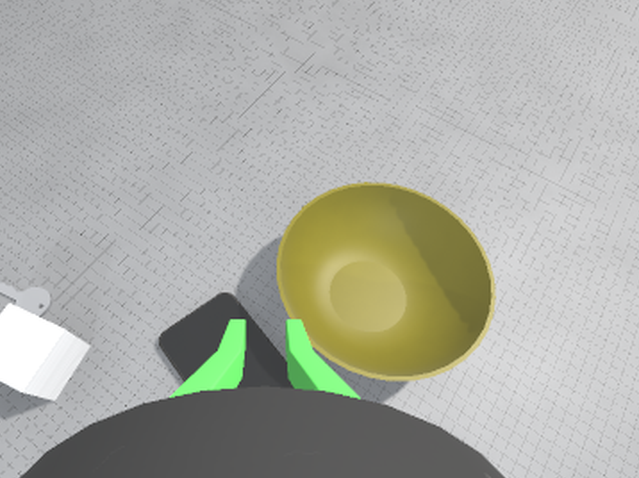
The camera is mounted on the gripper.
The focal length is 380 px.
How far am I from the block, measured at the fingertips?
A: 0.123 metres B: 0.190 metres
B
How far do I shift left or right to line up with the spot at (579, 396)?
A: 0.242 metres to the right B: 0.242 metres to the left
A
What's the approach-axis offset to the bowl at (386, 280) from the fingertips?
A: 0.045 metres B: 0.177 metres C: 0.112 metres D: 0.071 metres
B
In gripper-forward terms, how far away is the key from the tips?
A: 0.157 metres B: 0.245 metres
A
